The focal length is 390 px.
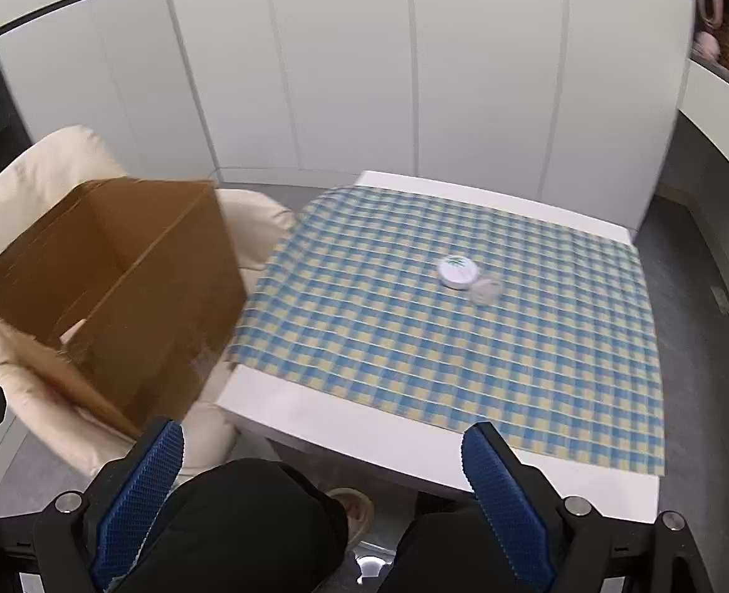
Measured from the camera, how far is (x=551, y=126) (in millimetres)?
1098

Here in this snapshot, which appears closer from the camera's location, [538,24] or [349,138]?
[538,24]

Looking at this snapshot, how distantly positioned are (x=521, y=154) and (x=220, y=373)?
3.934ft

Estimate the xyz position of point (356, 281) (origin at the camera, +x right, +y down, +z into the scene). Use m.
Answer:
(-0.011, -0.022, 0.554)

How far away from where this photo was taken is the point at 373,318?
505mm

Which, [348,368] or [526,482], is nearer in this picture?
[526,482]

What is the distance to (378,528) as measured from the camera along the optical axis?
0.725m

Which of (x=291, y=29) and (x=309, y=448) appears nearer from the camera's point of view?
(x=309, y=448)

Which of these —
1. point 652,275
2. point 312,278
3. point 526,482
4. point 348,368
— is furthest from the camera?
point 652,275

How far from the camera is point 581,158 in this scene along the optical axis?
3.733 ft

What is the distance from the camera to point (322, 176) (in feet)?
5.031

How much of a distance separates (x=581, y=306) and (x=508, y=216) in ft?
0.726

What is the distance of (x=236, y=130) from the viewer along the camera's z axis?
1.465 metres

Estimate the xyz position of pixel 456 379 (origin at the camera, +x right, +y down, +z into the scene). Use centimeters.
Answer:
(10.9, 9.6, 43.9)

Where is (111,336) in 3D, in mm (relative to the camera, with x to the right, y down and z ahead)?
(-242, 36, 314)

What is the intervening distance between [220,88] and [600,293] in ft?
4.860

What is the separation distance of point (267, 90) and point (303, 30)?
0.967ft

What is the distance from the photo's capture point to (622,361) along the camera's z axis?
1.440 ft

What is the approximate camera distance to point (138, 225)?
535 millimetres

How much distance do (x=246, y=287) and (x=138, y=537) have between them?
0.566 m

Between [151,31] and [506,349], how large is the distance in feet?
4.948

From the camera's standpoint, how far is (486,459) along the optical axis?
0.313ft

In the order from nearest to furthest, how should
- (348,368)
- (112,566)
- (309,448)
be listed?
1. (112,566)
2. (309,448)
3. (348,368)
